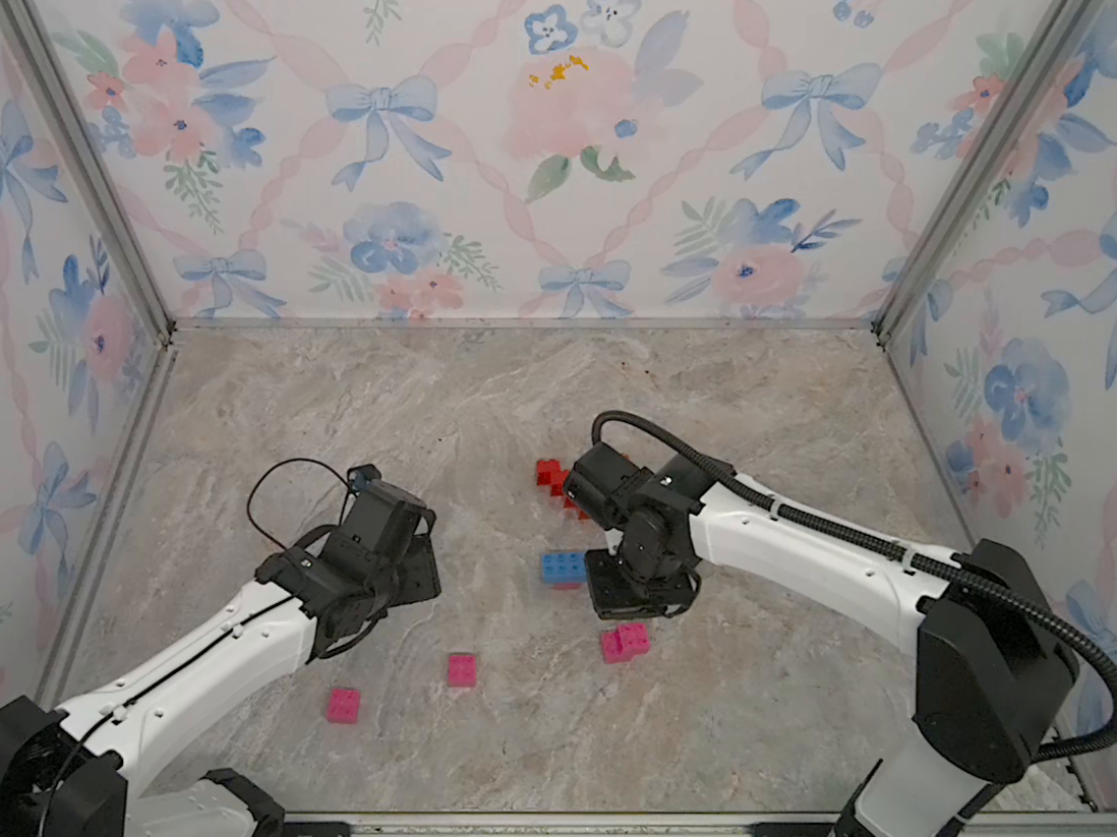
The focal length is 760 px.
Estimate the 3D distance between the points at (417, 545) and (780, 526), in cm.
28.7
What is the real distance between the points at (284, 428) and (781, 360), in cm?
77.0
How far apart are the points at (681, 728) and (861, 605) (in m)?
0.406
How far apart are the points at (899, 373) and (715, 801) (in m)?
0.774
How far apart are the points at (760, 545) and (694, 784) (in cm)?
39.3
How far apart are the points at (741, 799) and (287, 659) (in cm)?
53.2
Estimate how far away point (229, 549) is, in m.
0.982
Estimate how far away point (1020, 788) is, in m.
0.806
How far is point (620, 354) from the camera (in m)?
1.199
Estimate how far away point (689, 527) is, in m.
0.601
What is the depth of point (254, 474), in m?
1.051
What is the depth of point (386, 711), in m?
0.855
